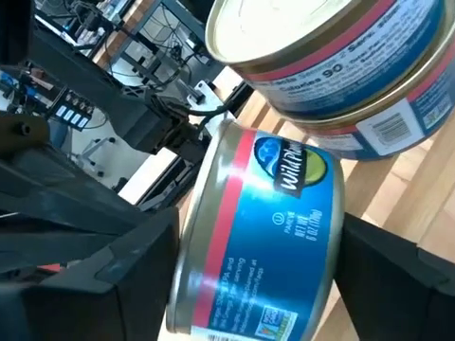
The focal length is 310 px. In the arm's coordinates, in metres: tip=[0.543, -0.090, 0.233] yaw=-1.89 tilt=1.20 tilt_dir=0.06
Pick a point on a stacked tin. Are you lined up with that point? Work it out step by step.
Stacked tin: at (351, 65)
Going straight down, the gripper lands at: (255, 222)
Gap right in the picture ≈ 0.050 m
Gap up in the picture ≈ 0.037 m
Picture right, in the arm's axes = (cos(yaw), sin(yaw)) = (cos(-1.89), sin(-1.89)) = (-0.314, -0.949)
Picture up, in the arm's axes = (-sin(yaw), cos(yaw)) = (0.949, -0.314)
Move = gap right × picture right + gap up × picture up = 0.050 × (-0.314, -0.949) + 0.037 × (0.949, -0.314) = (0.019, -0.059) m
Goal = tip + move = (0.543, -0.090) + (0.019, -0.059) = (0.562, -0.149) m
Length of the move = √(0.019² + (-0.059)²) = 0.062 m
Lined up (within 0.02 m)? 0.062 ≥ 0.02, so no
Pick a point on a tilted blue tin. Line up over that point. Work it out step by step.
Tilted blue tin: at (265, 236)
Going straight down, the gripper lands at: (255, 222)
Gap right in the picture ≈ 0.012 m
Gap up in the picture ≈ -0.013 m
Picture right, in the arm's axes = (cos(yaw), sin(yaw)) = (cos(-1.89), sin(-1.89)) = (-0.314, -0.949)
Picture up, in the arm's axes = (-sin(yaw), cos(yaw)) = (0.949, -0.314)
Move = gap right × picture right + gap up × picture up = 0.012 × (-0.314, -0.949) + (-0.013) × (0.949, -0.314) = (-0.016, -0.007) m
Goal = tip + move = (0.543, -0.090) + (-0.016, -0.007) = (0.527, -0.097) m
Length of the move = √((-0.016)² + (-0.007)²) = 0.017 m
Lined up before the move (within 0.02 m)? 0.017 < 0.02, so yes
